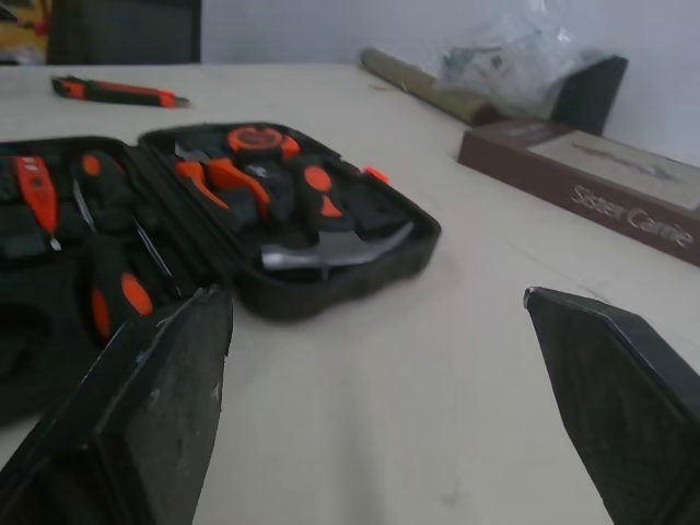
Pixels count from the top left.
the depth at point (289, 346)? Reply in plain English.
Its depth is about 223 millimeters.
how far away is point (442, 54) from the camera in this shot
Reply in plain English.
It's about 773 millimeters away.
Range to point (129, 246)? Reply in plain English.
It's roughly 245 millimeters from the lens.
From where this photo was taken, how far away is point (282, 161)? Reply in plain English.
Roughly 357 millimeters.
Along the viewing direction, how far away is point (132, 91)? Reply in plain English.
I'd estimate 524 millimeters.
the depth at point (386, 211)? Reply in plain English.
Estimated at 312 millimeters.
Tell me how far into the scene point (572, 191) sits, measured from the camera. Reply in plain English.
Somewhere near 408 millimeters.
Distance from point (282, 161) to point (386, 211)? Reply in plain English.
I get 105 millimeters.
